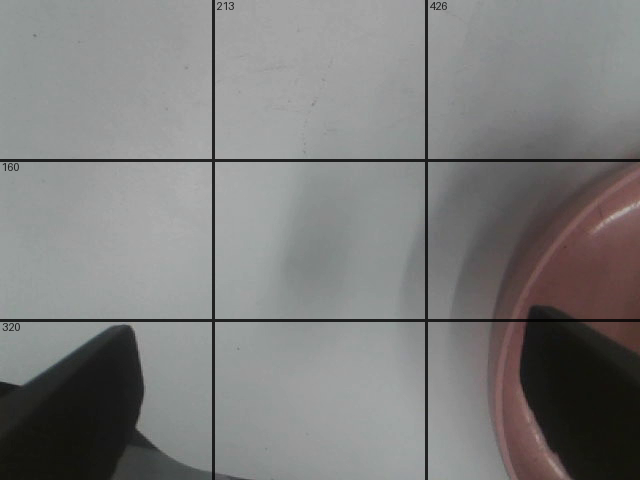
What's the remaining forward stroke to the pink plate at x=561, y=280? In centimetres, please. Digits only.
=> 11.0
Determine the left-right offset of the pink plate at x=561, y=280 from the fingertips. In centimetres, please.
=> 11.6 to the right
